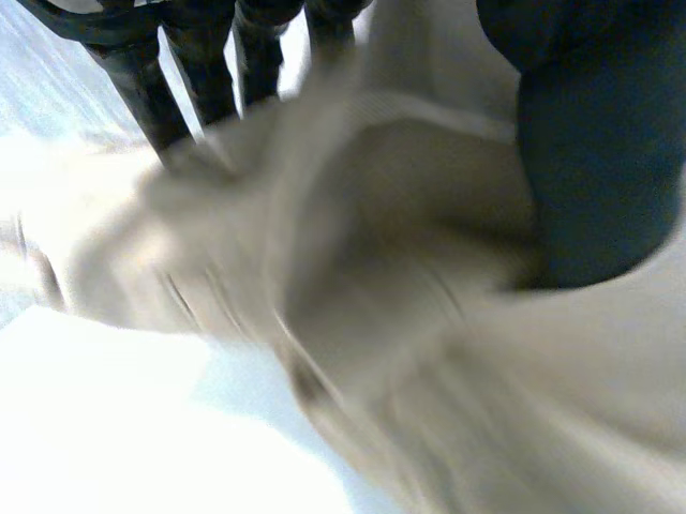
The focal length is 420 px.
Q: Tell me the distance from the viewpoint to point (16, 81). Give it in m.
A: 0.533m
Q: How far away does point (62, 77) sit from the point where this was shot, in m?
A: 0.551m
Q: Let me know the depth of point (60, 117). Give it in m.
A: 0.563m
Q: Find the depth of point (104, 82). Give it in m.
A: 0.569m
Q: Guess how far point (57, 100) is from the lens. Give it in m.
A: 0.556m
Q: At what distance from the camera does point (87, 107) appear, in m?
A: 0.573m
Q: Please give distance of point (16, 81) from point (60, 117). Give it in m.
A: 0.058m
